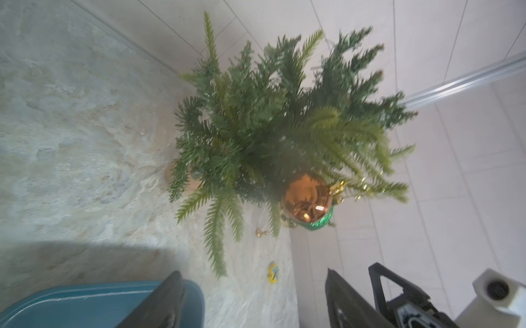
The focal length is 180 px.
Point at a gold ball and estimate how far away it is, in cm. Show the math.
Pixel: (307, 198)
Opposite edges: (297, 220), (319, 177)
Size in the image = √((319 - 297)² + (220 - 177)²) = 48 px
Physical size ≈ 5.1 cm
Distance from the camera = focal length × physical size / size in the image = 180 × 5.1 / 48 = 19.1 cm
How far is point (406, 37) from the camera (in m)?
0.431
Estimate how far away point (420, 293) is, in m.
0.201
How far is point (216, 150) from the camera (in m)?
0.223
